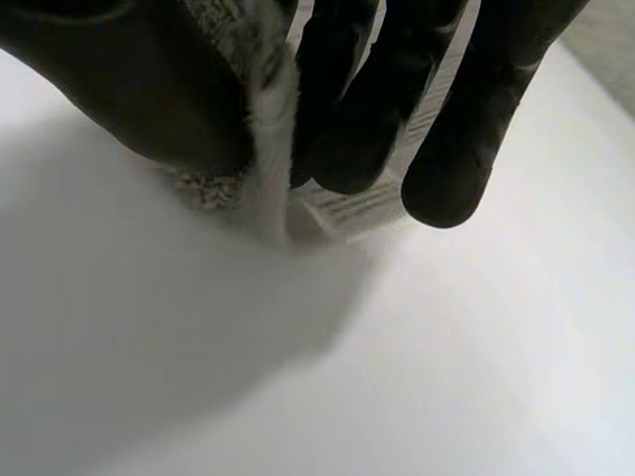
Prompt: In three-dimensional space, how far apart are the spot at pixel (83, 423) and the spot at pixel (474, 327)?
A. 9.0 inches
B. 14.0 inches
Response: A

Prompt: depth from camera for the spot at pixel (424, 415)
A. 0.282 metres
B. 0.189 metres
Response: A

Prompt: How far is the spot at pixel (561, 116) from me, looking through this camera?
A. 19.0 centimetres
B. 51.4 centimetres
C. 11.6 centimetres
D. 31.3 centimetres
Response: B

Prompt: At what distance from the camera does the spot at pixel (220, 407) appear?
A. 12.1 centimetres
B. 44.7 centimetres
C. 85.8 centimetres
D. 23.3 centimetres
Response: D

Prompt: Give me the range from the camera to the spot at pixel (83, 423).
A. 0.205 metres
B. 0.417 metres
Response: A

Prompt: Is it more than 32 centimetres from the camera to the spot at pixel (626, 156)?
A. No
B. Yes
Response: B

